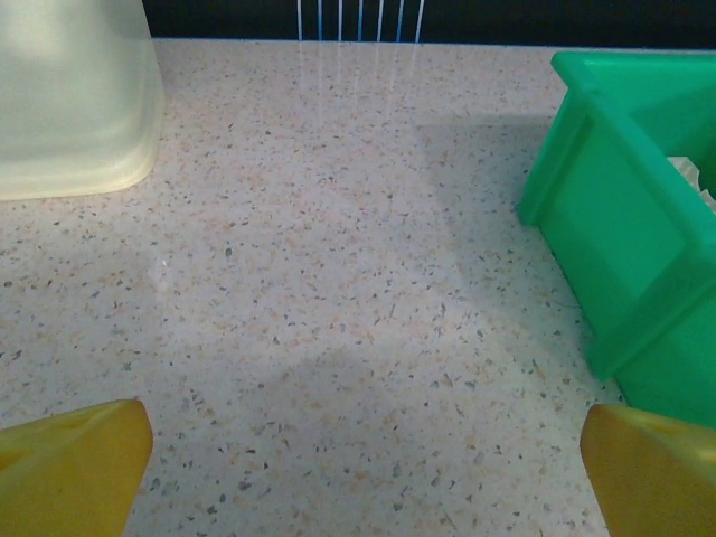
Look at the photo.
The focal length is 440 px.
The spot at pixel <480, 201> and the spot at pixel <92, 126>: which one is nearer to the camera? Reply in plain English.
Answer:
I'd say the spot at pixel <92, 126>.
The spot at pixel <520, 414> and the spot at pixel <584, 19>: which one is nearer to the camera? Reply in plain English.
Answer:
I'd say the spot at pixel <520, 414>.
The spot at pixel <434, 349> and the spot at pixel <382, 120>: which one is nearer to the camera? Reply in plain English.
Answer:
I'd say the spot at pixel <434, 349>.
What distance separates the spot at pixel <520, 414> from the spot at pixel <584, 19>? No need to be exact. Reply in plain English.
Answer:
Straight line: 41 centimeters.
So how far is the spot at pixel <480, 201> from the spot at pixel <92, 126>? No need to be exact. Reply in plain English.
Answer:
Straight line: 21 centimeters.
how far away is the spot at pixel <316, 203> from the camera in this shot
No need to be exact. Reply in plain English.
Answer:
I'd say 24 centimeters.
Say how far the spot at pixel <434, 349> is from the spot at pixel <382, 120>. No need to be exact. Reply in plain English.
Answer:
Roughly 18 centimeters.
